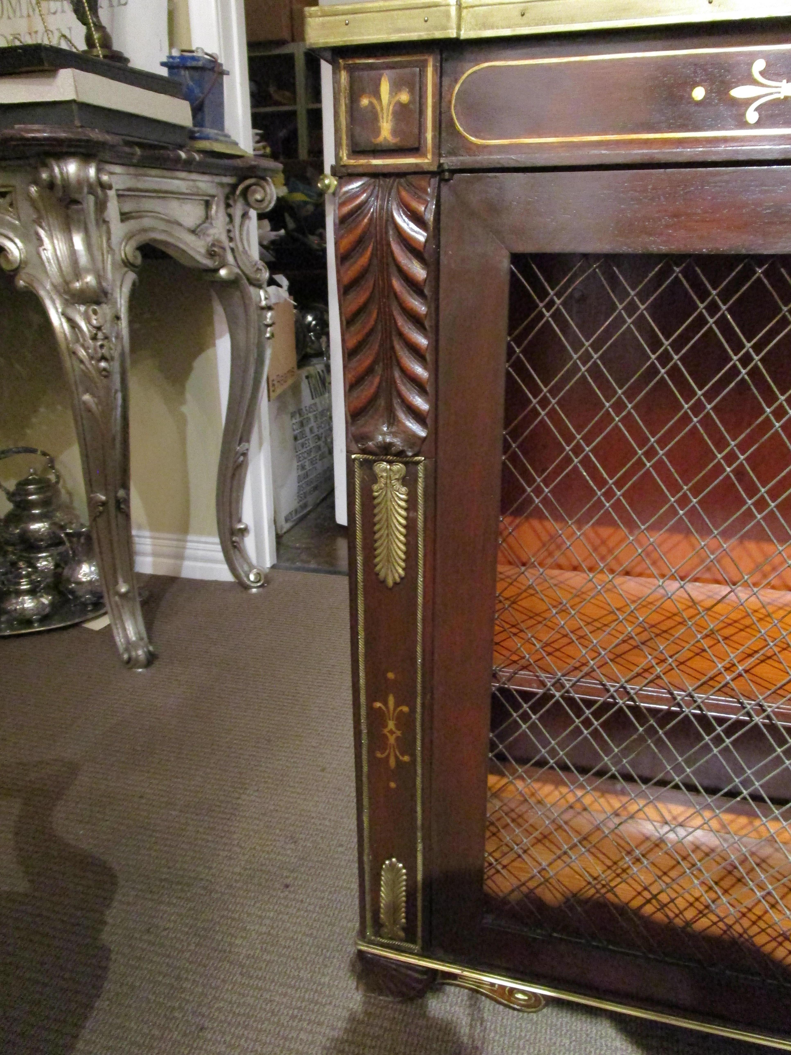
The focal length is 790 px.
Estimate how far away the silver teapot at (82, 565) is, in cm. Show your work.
Opposite edges: (72, 526), (86, 604)
Actual span ≈ 17.4 cm
Span in pixels = √((86 - 72)² + (604 - 526)²) = 79 px
Depth = focal length · actual span / span in pixels = 790 · 17.4 / 79 = 174.0 cm
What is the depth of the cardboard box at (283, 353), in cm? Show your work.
Opposite edges: (285, 292), (278, 395)
Actual span ≈ 26.8 cm
Span in pixels = √((285 - 278)² + (395 - 292)²) = 103 px
Depth = focal length · actual span / span in pixels = 790 · 26.8 / 103 = 205.6 cm
